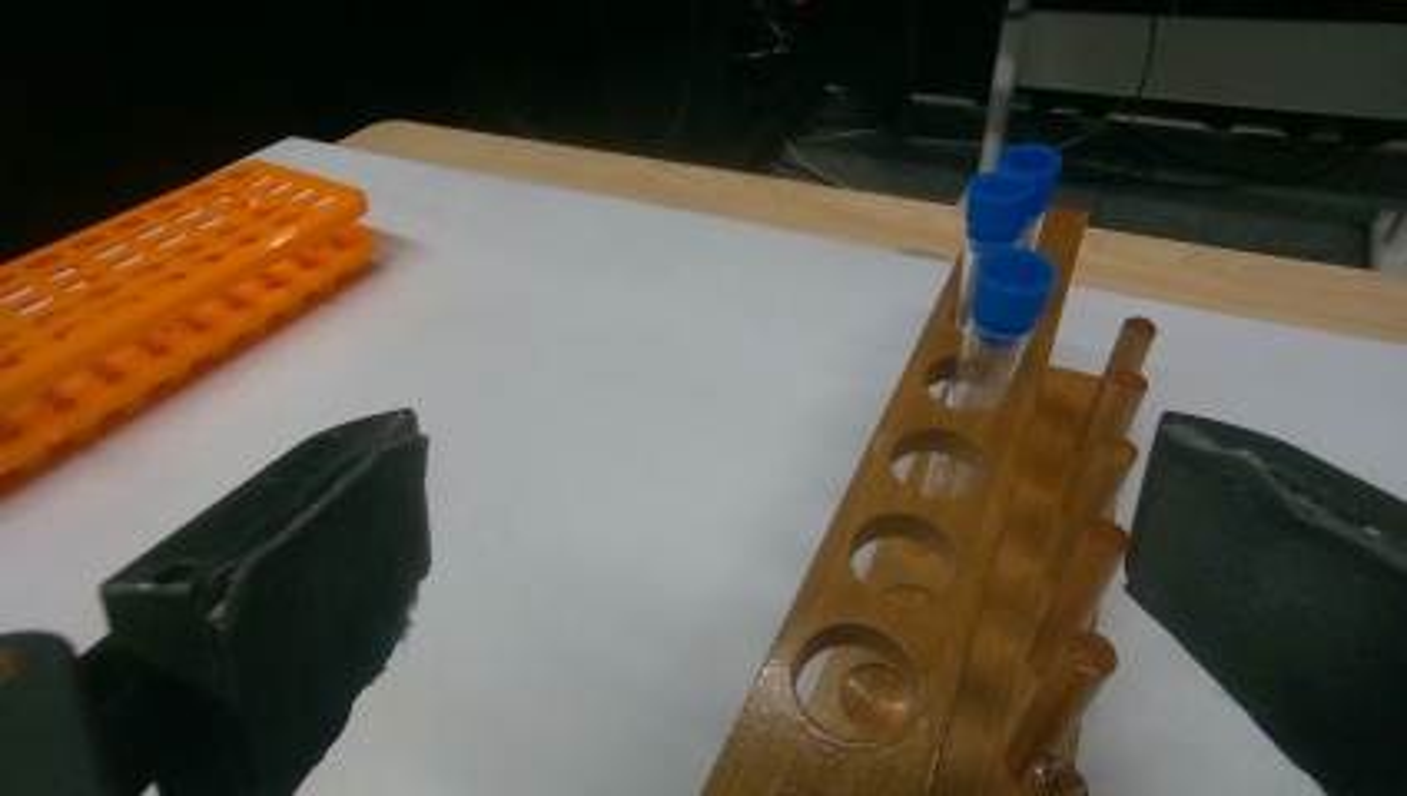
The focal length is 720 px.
Of the two, the blue-capped test tube near (1033, 160) and the blue cap near (1013, 286), the one nearest the camera is the blue cap.
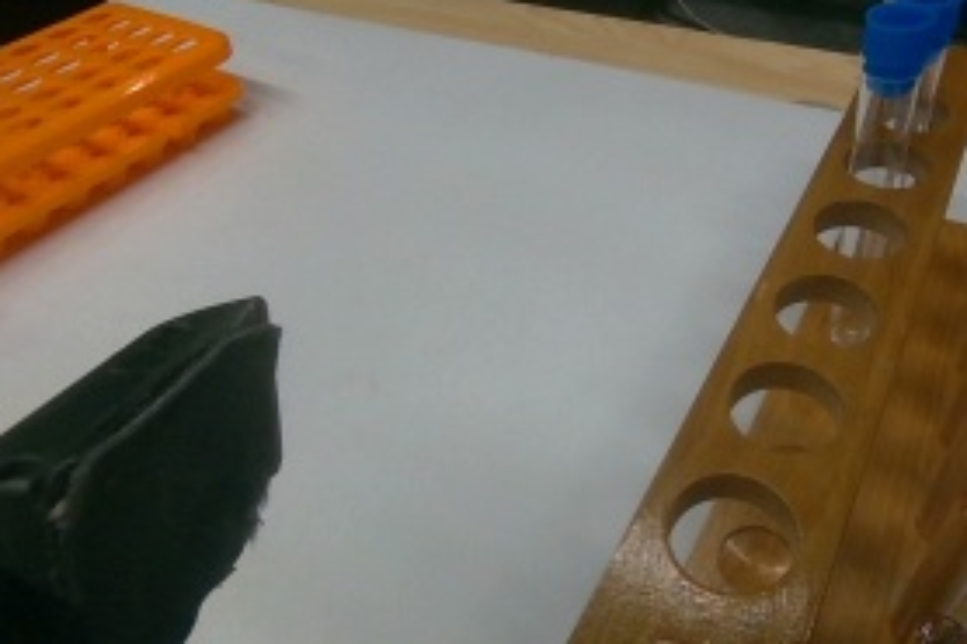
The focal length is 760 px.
Of the two, the blue cap near (895, 22) and the wooden rack, the one nearest the camera is the wooden rack.
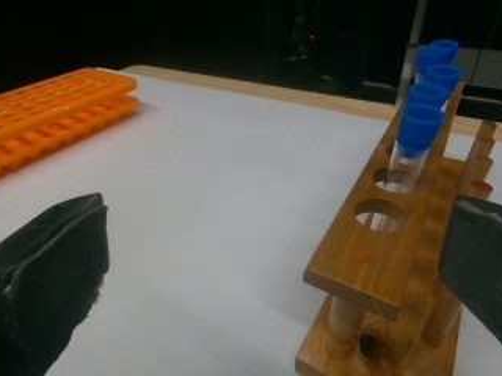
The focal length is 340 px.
Of the two, the wooden rack and the blue cap near (422, 119), the one nearest the camera is the blue cap.
